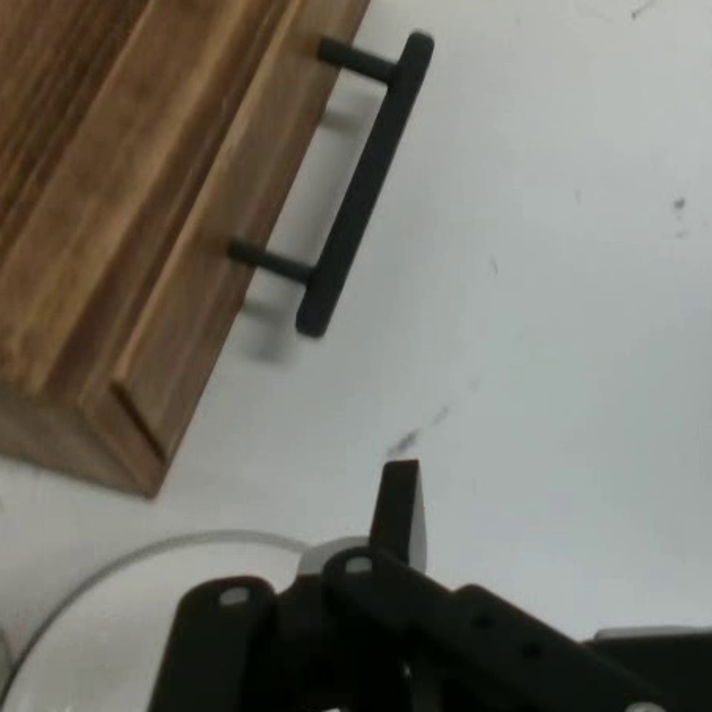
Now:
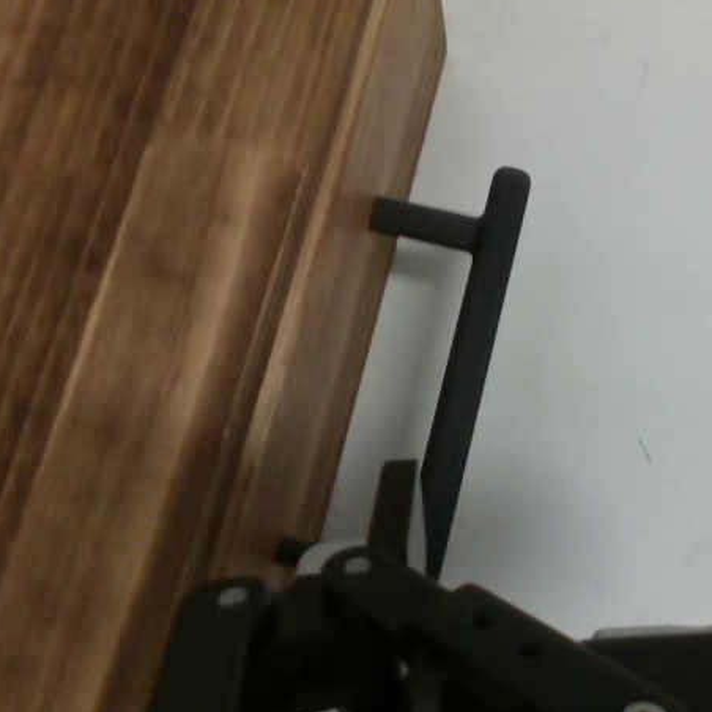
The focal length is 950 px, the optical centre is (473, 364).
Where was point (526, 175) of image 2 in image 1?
[432, 40]
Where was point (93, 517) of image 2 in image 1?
[127, 139]
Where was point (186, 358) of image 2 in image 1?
[202, 57]
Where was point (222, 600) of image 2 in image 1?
on the gripper
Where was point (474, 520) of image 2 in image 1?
[364, 297]
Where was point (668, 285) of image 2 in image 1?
[522, 160]
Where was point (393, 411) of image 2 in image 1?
[309, 217]
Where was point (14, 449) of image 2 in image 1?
[74, 92]
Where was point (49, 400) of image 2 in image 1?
[102, 67]
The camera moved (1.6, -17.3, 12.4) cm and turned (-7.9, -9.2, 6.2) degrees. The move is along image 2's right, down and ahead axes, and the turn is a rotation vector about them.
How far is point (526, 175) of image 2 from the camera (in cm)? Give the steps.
In image 1: (432, 40)
Lens distortion: small
Without the rotation = (432, 40) rotated by (7.9, 9.2, -6.2) degrees = (543, -117)
Parallax in y = -117 - 175 = -292 px
Pixels from centre = -117 - 364 = -481 px
Depth = (focal length × move down - pixels from centre × move ahead) / parallax = (950 × (-17.3) - (-481) × 12.4) / (-292) = (-16435 - (-5964.4)) / (-292) = -10470.6 / (-292) = 35.9 cm
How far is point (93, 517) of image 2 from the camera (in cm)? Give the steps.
In image 1: (127, 139)
Lens distortion: small
Without the rotation = (127, 139) rotated by (7.9, 9.2, -6.2) degrees = (253, 40)
Parallax in y = 40 - 517 = -477 px
Pixels from centre = 40 - 364 = -324 px
Depth = (focal length × move down - pixels from centre × move ahead) / parallax = (950 × (-17.3) - (-324) × 12.4) / (-477) = (-16435 - (-4017.6)) / (-477) = -12417.4 / (-477) = 26.0 cm
